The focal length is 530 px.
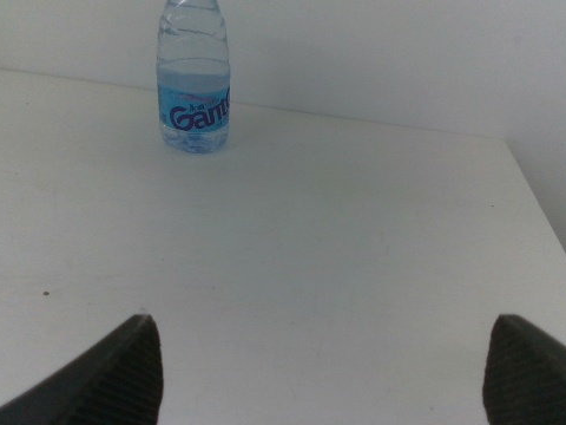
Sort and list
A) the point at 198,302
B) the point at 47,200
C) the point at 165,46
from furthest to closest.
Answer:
the point at 165,46, the point at 47,200, the point at 198,302

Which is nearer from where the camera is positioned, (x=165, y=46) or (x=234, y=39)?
(x=165, y=46)

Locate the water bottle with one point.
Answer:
(196, 83)

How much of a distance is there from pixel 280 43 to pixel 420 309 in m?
0.363

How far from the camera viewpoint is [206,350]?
1.040 ft

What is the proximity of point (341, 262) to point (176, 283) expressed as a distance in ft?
0.402

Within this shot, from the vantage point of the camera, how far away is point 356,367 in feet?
1.036

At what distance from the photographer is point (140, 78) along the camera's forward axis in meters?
0.646

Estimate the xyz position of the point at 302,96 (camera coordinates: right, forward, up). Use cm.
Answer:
(2.3, 63.7, 13.9)

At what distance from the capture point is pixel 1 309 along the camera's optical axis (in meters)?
0.328

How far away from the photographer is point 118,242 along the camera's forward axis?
0.395 m

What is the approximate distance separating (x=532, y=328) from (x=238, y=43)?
556mm

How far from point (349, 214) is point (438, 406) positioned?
0.653 feet

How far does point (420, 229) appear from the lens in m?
0.452

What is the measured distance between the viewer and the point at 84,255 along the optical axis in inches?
14.88

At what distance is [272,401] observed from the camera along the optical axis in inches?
11.39

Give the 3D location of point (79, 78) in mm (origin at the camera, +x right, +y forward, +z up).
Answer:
(-245, 652, 161)

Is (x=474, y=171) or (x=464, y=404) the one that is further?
(x=474, y=171)
